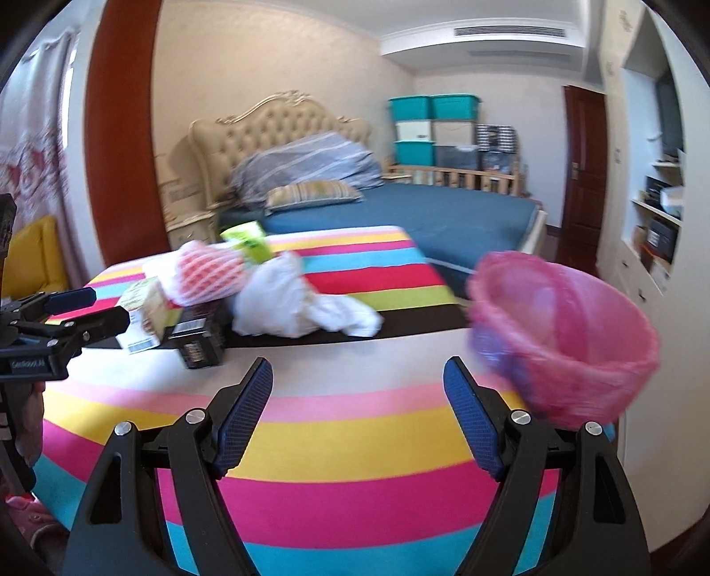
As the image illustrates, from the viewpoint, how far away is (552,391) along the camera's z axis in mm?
155

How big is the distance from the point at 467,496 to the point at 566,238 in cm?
391.6

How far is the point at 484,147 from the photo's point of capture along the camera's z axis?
101.75 inches

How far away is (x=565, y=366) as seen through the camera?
148 mm

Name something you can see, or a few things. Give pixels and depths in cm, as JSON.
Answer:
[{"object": "white bag", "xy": [301, 305], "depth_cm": 22.3}, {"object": "tablecloth", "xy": [355, 425], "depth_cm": 16.5}, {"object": "bed", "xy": [443, 217], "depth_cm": 114.3}, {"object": "bin", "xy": [564, 336], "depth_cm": 30.1}]

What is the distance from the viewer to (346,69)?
2410 mm

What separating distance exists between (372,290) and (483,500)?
25.0 cm

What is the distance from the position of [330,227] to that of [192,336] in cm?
97.8

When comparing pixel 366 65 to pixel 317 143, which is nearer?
pixel 317 143

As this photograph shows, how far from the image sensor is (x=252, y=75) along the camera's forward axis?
170.6 cm

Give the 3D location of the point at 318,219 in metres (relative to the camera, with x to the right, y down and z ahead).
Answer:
(-0.183, -0.342, 1.225)

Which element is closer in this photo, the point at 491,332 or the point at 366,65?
the point at 491,332

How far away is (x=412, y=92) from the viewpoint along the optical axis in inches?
134.60

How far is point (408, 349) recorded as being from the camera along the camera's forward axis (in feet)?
0.748

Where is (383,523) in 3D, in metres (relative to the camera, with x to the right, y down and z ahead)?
(0.013, 0.120, 0.104)

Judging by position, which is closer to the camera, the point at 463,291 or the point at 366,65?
the point at 463,291

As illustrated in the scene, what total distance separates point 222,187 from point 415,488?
223.3cm

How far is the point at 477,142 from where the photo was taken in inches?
103.51
